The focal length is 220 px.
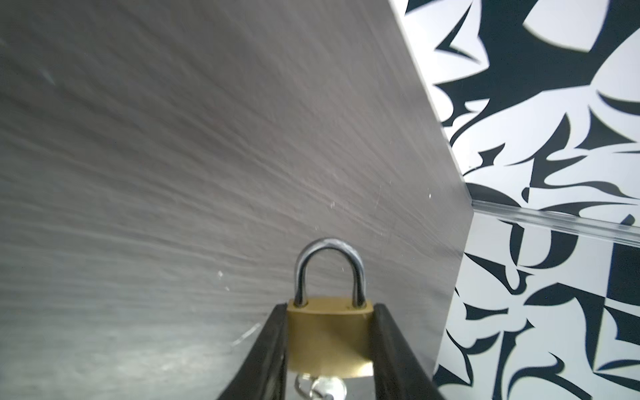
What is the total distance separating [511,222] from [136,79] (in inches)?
35.32

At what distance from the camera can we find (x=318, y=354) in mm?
83

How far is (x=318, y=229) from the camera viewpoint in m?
0.217

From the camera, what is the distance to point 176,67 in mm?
120

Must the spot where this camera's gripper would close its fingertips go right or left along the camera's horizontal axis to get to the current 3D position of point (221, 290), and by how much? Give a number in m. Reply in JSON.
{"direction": "left", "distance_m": 0.074}

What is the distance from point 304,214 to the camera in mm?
201

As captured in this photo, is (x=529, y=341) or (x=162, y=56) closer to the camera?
(x=162, y=56)

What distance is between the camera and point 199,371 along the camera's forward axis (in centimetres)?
15.3

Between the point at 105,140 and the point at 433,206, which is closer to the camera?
the point at 105,140

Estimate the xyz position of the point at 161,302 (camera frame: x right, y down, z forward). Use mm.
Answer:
(-98, 61, 131)

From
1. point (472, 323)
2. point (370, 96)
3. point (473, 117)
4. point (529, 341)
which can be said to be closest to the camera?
point (370, 96)

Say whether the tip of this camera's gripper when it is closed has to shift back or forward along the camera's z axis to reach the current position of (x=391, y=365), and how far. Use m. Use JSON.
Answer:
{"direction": "back", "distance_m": 0.030}

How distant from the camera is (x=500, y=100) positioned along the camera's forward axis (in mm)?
366

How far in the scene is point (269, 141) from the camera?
0.547ft

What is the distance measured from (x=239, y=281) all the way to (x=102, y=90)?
12.8 centimetres

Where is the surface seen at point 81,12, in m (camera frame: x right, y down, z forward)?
(-0.105, -0.071, 0.095)

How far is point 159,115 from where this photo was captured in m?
0.118

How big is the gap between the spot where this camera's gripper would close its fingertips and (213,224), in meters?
0.096

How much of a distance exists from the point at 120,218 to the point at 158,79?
0.228ft

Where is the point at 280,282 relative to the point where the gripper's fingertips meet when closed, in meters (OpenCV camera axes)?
(-0.041, 0.023, 0.098)

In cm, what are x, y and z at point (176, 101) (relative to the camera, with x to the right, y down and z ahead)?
(-8.4, -4.6, 12.3)

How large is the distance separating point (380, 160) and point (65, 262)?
26.4 centimetres

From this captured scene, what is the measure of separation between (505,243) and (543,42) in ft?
1.958

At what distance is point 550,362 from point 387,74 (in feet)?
2.513

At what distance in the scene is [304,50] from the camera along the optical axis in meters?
0.177

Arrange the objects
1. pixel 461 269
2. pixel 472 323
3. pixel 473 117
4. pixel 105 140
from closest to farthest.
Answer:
pixel 105 140 < pixel 473 117 < pixel 472 323 < pixel 461 269

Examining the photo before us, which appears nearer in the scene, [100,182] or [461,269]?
[100,182]
